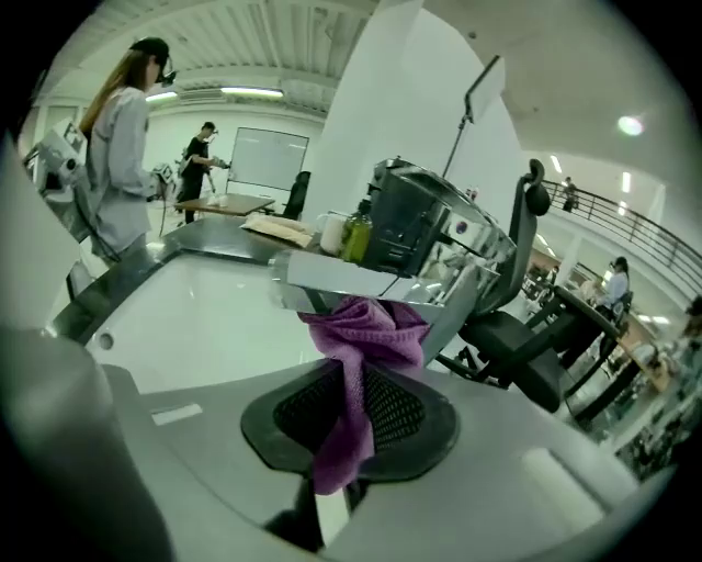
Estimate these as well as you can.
What's nearer the camera in this picture, the spot at pixel (x=346, y=131) or the spot at pixel (x=380, y=413)?
The spot at pixel (x=380, y=413).
Which has the larger depth value, the spot at pixel (x=282, y=362) or the spot at pixel (x=305, y=177)?
The spot at pixel (x=305, y=177).
I need to know: is the spot at pixel (x=497, y=372) over 90 centimetres from the camera?
No.
Would you say the spot at pixel (x=338, y=201) or the spot at pixel (x=228, y=202) is farther from the camera?
The spot at pixel (x=228, y=202).
The spot at pixel (x=228, y=202) is how far from the spot at pixel (x=282, y=362)?
160.3 centimetres.
